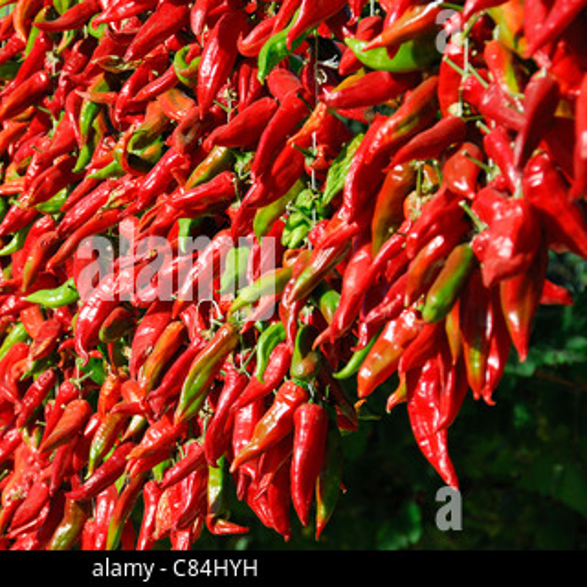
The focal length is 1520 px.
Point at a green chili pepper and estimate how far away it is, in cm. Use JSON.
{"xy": [402, 57], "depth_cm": 152.4}
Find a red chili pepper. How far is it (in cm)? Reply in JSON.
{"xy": [536, 114], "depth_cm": 135.6}
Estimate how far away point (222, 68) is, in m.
1.803
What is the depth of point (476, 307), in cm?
147.8
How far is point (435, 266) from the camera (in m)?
1.480
